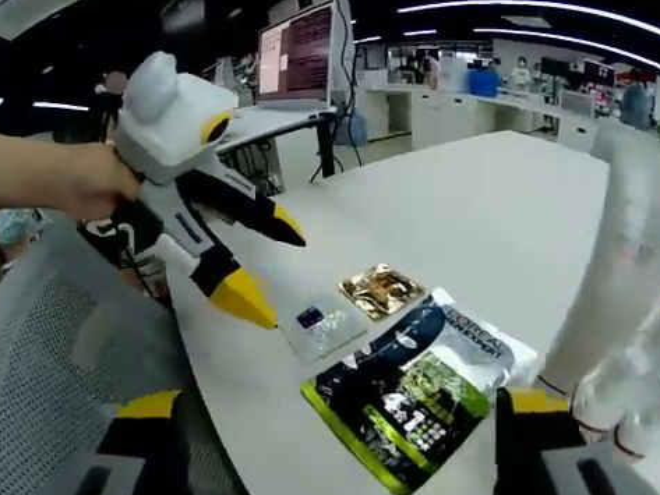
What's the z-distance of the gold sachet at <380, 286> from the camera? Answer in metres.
~0.291 m

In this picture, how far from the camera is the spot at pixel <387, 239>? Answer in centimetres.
~36.6 cm

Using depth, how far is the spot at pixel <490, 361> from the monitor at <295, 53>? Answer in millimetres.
~663 mm

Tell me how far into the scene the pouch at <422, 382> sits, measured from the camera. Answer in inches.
~7.5 in

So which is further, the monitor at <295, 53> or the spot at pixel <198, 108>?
The monitor at <295, 53>

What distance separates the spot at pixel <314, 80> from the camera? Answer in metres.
~0.524 m

